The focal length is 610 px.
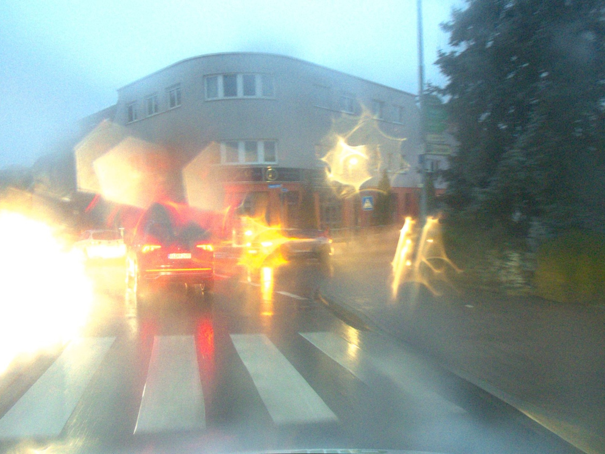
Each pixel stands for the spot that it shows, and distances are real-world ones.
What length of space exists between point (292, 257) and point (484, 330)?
17822mm

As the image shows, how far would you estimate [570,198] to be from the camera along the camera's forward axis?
1562 cm

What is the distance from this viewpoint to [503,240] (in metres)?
15.7

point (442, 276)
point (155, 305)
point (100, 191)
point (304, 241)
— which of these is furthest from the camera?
point (100, 191)

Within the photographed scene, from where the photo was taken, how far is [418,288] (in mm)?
12828

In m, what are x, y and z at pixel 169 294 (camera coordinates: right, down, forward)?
(-2.87, 1.38, 13.17)

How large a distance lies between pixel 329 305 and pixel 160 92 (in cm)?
2884

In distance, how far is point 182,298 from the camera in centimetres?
1323

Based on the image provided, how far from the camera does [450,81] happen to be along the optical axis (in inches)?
657

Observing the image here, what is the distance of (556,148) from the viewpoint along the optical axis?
13049mm

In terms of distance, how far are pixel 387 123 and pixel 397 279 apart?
3096cm

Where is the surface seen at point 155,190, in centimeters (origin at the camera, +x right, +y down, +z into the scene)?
(-922, -216, 3850)

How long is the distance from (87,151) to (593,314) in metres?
44.5

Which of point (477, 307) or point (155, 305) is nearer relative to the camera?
point (477, 307)

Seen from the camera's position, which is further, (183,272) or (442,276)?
(442,276)

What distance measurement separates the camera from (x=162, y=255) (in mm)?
13204

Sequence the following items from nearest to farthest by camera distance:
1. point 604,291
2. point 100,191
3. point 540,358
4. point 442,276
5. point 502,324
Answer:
point 540,358
point 502,324
point 604,291
point 442,276
point 100,191

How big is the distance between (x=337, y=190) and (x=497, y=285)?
25.8 m

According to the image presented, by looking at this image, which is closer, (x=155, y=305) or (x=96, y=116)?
(x=155, y=305)

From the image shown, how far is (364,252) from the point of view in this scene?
36981 millimetres

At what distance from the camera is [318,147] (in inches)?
1449

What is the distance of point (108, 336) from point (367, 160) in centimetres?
3484

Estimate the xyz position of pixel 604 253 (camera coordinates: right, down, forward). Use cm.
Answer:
(501, 42, 1008)
